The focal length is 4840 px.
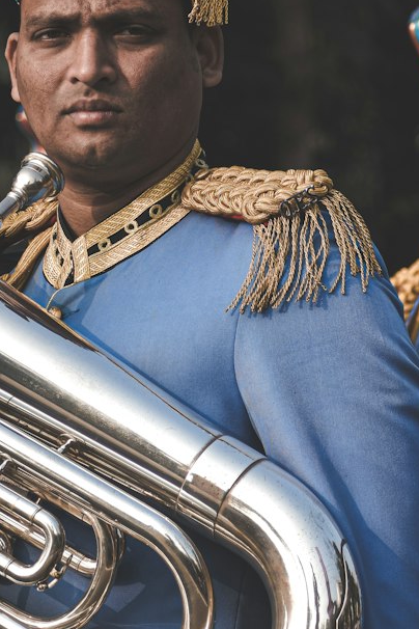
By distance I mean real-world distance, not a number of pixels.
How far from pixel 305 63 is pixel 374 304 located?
19.2 metres

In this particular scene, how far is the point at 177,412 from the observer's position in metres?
5.27

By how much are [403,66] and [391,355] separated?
69.9 feet

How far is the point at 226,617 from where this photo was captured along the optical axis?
17.6 feet

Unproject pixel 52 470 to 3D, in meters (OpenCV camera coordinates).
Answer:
(-0.17, 0.17, 5.26)

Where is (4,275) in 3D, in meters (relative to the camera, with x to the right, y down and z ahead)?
(-0.27, -0.05, 6.27)

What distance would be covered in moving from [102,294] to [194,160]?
0.26 m

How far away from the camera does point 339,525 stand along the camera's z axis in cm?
524

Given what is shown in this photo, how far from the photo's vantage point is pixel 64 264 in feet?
19.7

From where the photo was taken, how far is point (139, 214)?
5881mm

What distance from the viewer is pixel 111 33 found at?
5837mm

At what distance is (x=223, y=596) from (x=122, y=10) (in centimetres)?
84

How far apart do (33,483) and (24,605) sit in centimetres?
23

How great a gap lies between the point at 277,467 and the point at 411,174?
2167cm

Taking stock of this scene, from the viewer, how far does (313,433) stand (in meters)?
5.34

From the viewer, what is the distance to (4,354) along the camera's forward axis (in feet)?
17.5

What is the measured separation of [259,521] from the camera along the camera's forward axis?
510 cm

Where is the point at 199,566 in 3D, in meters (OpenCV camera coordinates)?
(-0.01, 0.27, 5.15)
